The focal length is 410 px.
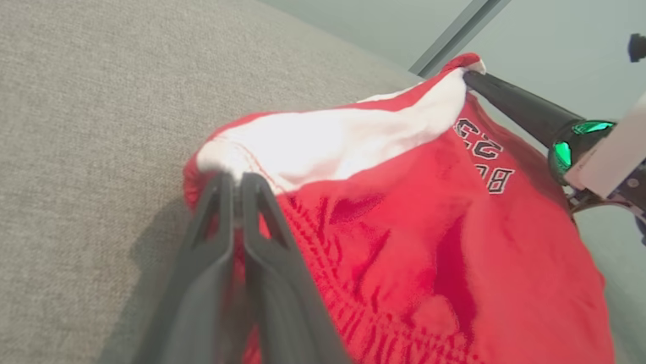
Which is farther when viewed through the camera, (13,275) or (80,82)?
(80,82)

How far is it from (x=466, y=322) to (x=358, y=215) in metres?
0.052

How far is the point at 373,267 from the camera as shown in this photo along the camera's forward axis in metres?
0.158

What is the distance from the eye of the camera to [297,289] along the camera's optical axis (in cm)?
7.3

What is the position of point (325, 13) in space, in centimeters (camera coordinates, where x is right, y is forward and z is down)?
(0.4, 66.4, -26.9)

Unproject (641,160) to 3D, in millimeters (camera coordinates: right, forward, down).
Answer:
(175, 259, -13)

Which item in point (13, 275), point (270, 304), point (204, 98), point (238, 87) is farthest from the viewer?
point (238, 87)

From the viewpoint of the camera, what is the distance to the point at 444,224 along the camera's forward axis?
200 mm

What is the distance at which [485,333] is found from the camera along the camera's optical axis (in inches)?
5.86

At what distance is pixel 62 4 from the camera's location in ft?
0.549

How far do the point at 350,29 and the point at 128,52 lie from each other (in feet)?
1.891

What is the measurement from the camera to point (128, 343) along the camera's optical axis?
103 millimetres

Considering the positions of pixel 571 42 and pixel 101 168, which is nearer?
pixel 101 168

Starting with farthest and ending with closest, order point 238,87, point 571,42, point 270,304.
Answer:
1. point 571,42
2. point 238,87
3. point 270,304

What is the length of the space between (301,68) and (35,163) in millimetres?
191

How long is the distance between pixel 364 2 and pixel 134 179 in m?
0.621

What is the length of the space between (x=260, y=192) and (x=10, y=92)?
0.100 meters

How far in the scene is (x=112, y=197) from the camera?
0.124m

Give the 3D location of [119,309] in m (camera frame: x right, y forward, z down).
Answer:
(-0.054, 0.106, 0.035)

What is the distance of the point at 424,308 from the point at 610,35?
92.7 cm

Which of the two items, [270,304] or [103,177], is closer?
[270,304]

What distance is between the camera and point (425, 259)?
177mm

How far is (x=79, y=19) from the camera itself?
168mm
